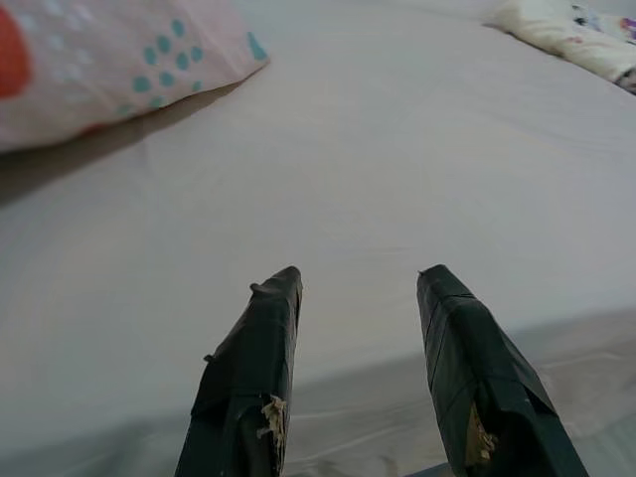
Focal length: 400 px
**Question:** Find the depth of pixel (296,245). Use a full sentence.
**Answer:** The camera sees pixel (296,245) at a depth of 28.5 centimeters.

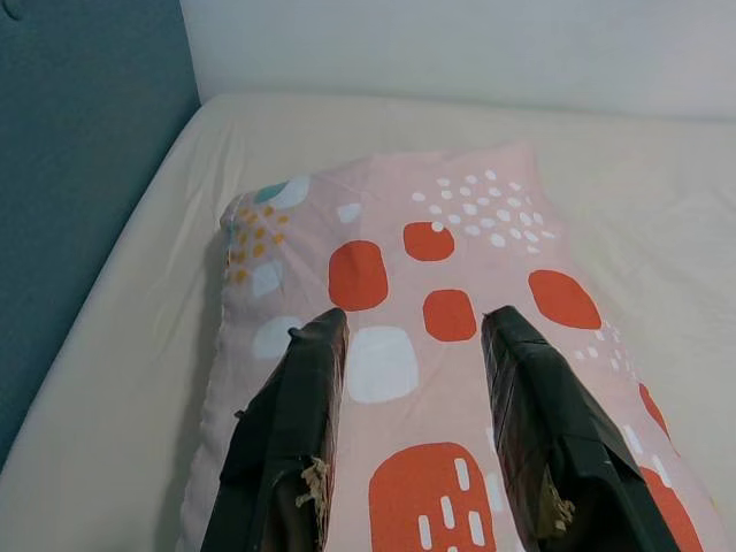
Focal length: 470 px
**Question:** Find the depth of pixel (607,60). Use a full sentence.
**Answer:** The camera sees pixel (607,60) at a depth of 89.5 centimeters.

